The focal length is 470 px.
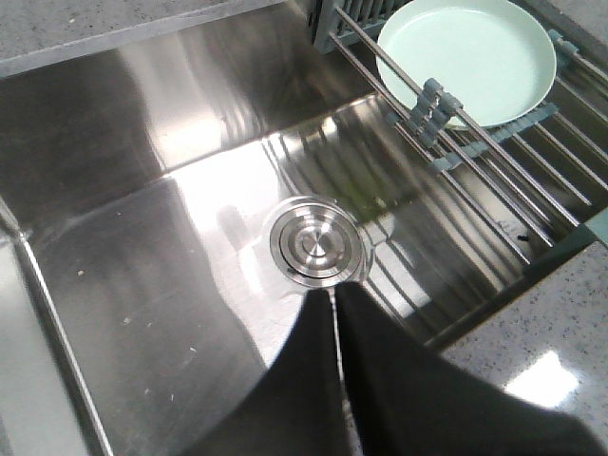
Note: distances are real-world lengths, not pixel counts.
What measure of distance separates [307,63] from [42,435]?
43.5cm

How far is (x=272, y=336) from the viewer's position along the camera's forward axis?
1.527 ft

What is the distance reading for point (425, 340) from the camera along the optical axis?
48.1 cm

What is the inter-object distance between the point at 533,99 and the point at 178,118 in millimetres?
355

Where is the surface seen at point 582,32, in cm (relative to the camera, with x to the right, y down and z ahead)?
(29.5, -17.8, 48.3)

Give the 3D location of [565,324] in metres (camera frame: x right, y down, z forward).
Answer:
(0.160, 0.069, 0.278)

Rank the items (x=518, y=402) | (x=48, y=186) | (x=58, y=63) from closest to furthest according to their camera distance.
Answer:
(x=518, y=402) < (x=58, y=63) < (x=48, y=186)

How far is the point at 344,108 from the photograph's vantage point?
606mm

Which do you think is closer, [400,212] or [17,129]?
[17,129]

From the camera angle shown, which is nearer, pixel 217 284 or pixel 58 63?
pixel 58 63

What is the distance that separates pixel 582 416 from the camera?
0.251 meters

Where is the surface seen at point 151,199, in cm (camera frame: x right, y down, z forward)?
(-15.7, -0.9, 51.7)

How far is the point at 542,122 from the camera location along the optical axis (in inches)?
19.90

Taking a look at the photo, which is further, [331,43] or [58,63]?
[331,43]

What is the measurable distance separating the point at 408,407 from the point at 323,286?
0.451 meters

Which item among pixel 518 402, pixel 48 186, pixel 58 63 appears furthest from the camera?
pixel 48 186

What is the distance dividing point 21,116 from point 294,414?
0.402 m

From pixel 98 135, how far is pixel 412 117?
29.7 cm

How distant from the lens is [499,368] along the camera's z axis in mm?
259

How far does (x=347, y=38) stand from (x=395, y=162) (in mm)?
166

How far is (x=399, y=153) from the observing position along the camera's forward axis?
0.586 meters

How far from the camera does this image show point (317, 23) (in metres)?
0.491

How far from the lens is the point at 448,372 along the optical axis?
0.235ft
